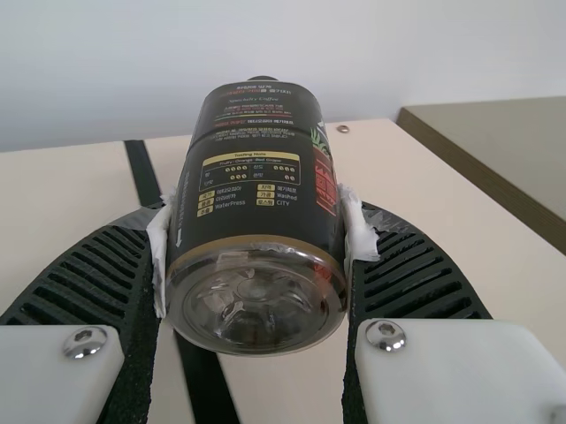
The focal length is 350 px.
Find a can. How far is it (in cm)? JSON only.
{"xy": [256, 282], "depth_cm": 9.5}
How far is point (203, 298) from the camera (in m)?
0.098
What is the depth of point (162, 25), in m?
0.318
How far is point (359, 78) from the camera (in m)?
0.444
